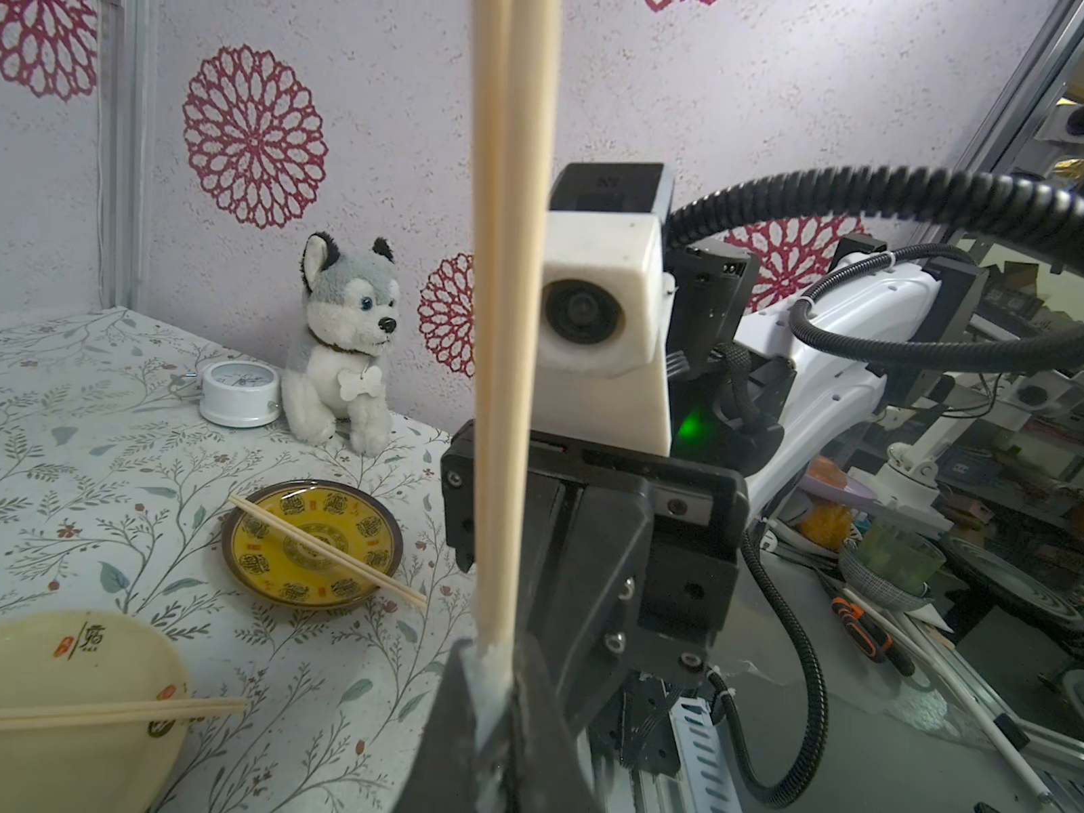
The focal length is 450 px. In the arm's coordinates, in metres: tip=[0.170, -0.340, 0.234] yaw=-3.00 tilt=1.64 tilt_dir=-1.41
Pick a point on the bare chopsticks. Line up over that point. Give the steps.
Bare chopsticks: pixel (507, 316)
Spot straight below the gripper: below the image
Error right in the image ≈ -0.022 m
Error up in the image ≈ -0.011 m, ignoring height (the point only appears above the landing spot because of the viewpoint)
Image right, in the arm's axes = (cos(yaw), sin(yaw)) = (cos(-3.00), sin(-3.00)) = (-0.990, -0.141)
Image up, in the arm's axes = (-sin(yaw), cos(yaw)) = (0.141, -0.990)
Move = error right × image right + error up × image up = -0.022 × (-0.990, -0.141) + (-0.011) × (0.141, -0.990) = (0.020, 0.014) m
New position = tip + move = (0.170, -0.340) + (0.020, 0.014) = (0.190, -0.326) m
Length of the move = √(0.020² + 0.014²) = 0.024 m
Already lined up (within 0.02 m)? 0.024 ≥ 0.02, so no
